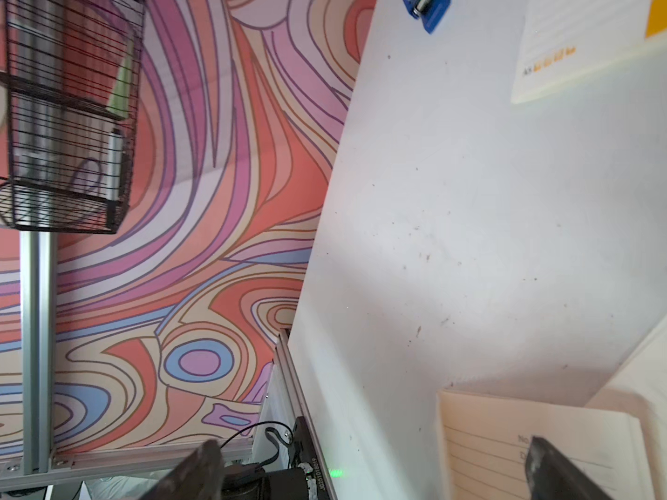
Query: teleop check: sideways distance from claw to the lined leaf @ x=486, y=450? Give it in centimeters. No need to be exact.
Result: It's 7 centimetres right.
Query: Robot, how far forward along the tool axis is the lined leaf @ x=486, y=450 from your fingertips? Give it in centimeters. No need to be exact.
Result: I'd say 8 centimetres.
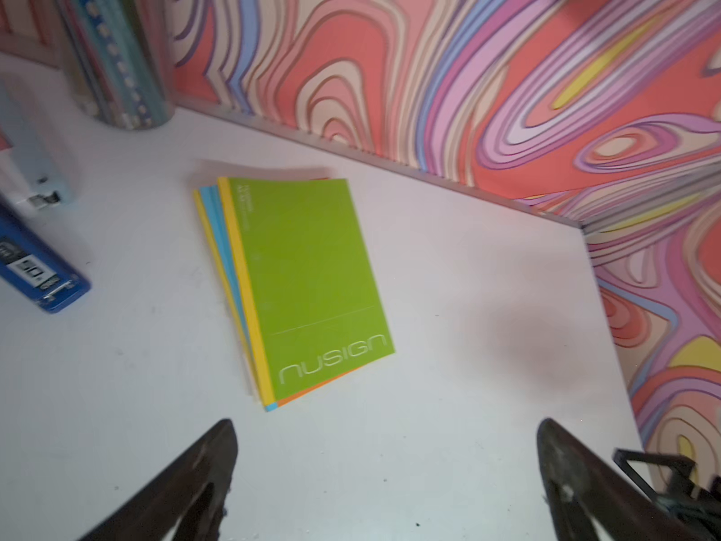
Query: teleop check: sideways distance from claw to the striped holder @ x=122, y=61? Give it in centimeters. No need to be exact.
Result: It's 22 centimetres left.
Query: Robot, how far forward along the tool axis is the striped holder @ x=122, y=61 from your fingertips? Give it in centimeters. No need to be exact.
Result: I'd say 24 centimetres.
